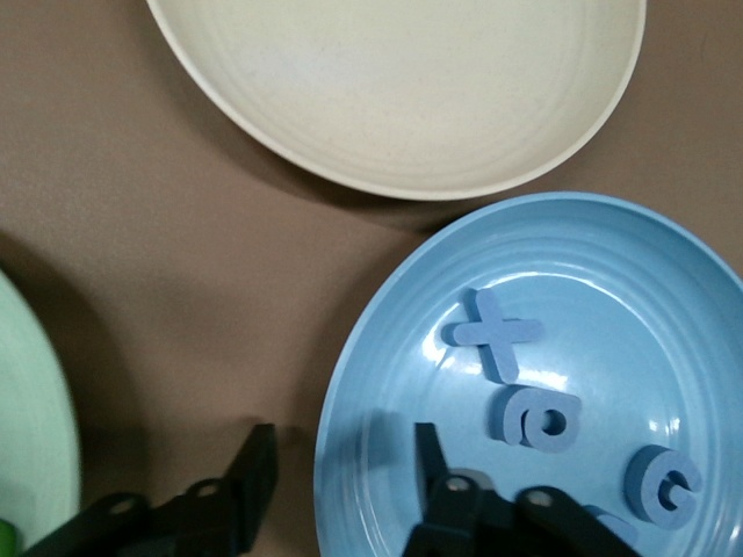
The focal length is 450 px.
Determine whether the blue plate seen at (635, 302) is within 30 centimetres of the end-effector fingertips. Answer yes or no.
yes
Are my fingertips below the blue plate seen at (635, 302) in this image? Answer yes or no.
yes
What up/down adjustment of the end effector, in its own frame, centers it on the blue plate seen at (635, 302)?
4.6 centimetres up
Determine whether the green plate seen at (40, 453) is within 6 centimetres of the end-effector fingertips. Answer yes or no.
no
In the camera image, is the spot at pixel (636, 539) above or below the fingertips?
below
